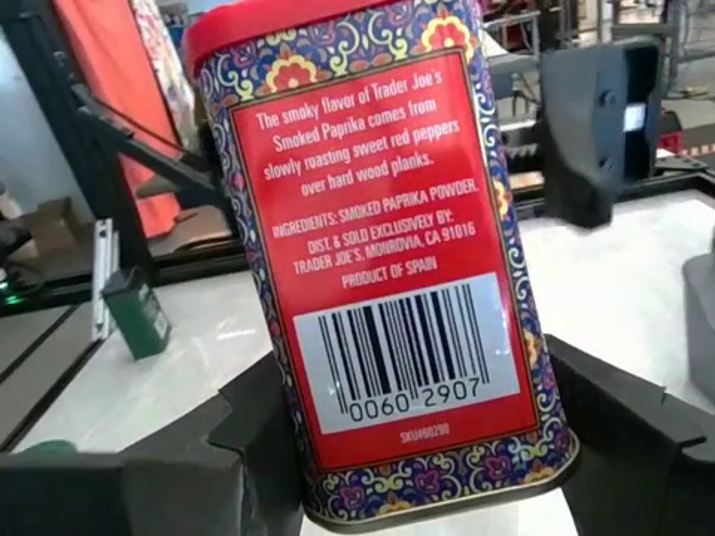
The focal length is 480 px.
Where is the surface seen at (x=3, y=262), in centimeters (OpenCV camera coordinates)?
(-49.0, -0.7, 68.5)

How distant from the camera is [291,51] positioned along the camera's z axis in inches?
2.80

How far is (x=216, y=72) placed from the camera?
0.238 feet

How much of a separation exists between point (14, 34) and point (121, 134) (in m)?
0.132

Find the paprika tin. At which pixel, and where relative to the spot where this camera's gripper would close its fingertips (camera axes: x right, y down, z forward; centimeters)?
(383, 268), offset (-1.1, -1.9, -3.6)

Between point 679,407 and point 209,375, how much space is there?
43.5cm

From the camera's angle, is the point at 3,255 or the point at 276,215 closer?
the point at 276,215

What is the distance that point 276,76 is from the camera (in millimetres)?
72

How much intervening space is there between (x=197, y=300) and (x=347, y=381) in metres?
0.568

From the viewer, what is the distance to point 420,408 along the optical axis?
7.4cm

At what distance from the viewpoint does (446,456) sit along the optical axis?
0.074 meters

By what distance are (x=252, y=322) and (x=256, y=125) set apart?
47.2cm

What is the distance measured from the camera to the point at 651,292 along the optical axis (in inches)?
16.42

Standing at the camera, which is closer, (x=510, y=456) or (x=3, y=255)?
(x=510, y=456)

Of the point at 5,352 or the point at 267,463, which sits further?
the point at 5,352

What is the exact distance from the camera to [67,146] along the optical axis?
55.5 cm

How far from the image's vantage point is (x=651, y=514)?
0.208ft

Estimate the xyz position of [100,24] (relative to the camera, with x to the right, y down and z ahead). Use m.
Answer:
(-1.450, -1.377, 2.774)
